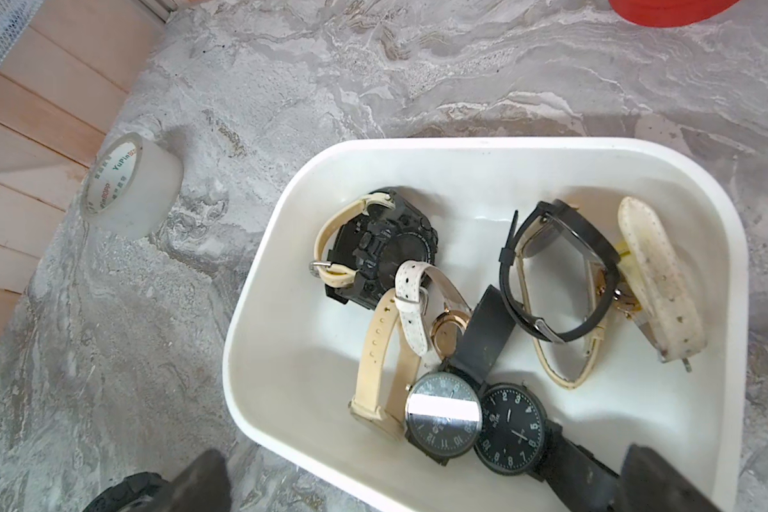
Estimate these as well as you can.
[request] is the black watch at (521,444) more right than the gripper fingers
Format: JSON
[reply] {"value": true}
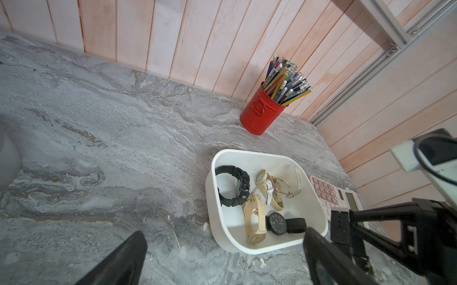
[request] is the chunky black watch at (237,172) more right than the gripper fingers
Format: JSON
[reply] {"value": true}
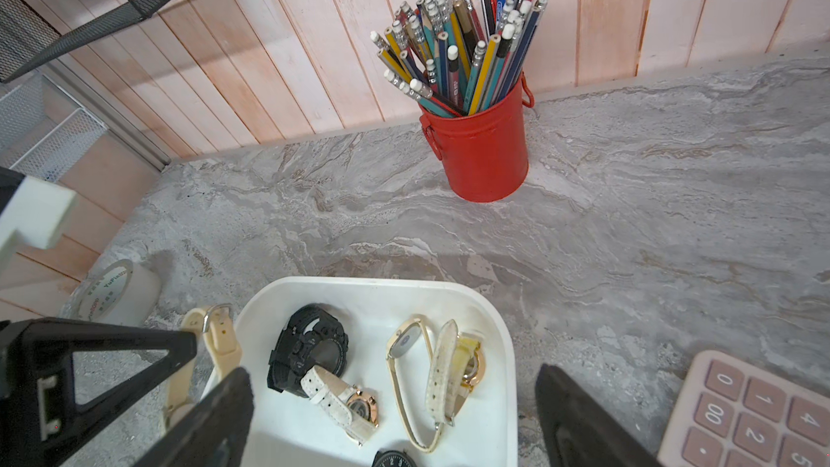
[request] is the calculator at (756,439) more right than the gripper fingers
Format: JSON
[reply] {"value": true}
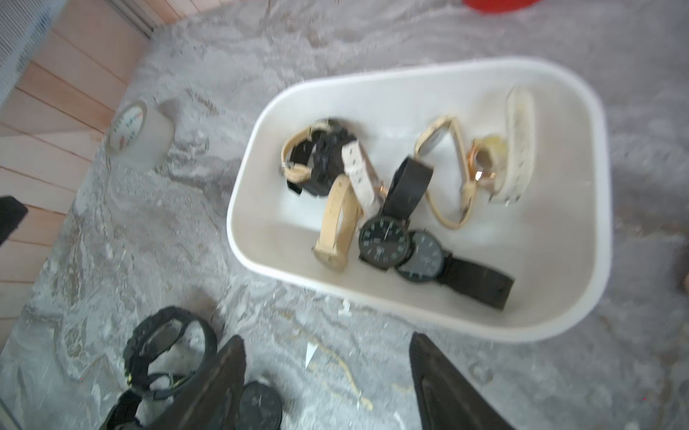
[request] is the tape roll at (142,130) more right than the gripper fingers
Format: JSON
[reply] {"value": false}
